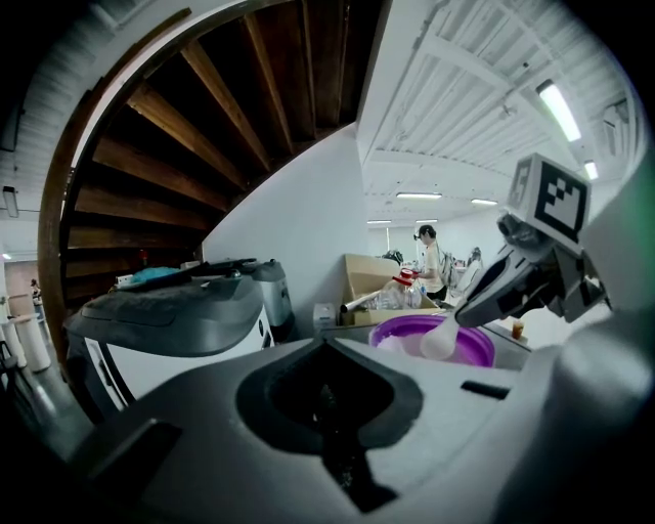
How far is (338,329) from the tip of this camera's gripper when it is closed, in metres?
0.473

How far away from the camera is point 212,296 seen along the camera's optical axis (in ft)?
0.947

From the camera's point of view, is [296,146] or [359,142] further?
[359,142]

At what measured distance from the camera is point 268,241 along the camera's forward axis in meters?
1.378

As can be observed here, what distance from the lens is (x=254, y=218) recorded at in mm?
1344

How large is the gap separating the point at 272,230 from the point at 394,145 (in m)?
2.084

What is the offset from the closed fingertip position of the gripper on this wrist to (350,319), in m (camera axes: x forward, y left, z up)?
(0.685, -0.131, -0.255)

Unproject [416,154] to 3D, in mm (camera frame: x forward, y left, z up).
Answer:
(1932, -1446, 1723)

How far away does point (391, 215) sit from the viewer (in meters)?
4.613

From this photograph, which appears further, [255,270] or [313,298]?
[313,298]

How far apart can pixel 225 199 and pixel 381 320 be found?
1568mm

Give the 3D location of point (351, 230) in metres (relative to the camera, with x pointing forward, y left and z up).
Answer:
(1.439, -0.256, 0.305)

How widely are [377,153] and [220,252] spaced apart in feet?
7.887

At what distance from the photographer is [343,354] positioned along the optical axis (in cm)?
8.3

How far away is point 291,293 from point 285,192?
0.944 metres

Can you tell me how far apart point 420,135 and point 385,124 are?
2.691 feet

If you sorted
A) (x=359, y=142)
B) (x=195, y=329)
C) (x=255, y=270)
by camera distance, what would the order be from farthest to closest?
1. (x=359, y=142)
2. (x=255, y=270)
3. (x=195, y=329)

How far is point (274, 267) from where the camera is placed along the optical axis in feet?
3.347

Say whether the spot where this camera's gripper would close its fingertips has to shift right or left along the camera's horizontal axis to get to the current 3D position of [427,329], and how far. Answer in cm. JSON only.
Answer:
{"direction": "right", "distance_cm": 17.0}

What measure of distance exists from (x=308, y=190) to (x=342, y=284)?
935 mm

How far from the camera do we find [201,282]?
1.176 feet

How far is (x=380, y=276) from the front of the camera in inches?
49.13

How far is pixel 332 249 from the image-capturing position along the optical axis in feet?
4.695

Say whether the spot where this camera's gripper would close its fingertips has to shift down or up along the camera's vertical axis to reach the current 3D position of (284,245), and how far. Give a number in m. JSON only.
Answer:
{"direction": "up", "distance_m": 0.216}

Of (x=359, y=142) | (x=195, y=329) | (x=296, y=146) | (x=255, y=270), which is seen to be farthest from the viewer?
(x=359, y=142)

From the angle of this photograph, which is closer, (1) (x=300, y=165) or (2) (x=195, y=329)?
(2) (x=195, y=329)

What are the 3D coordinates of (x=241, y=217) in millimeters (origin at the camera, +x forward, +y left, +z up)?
(1335, 795, 432)
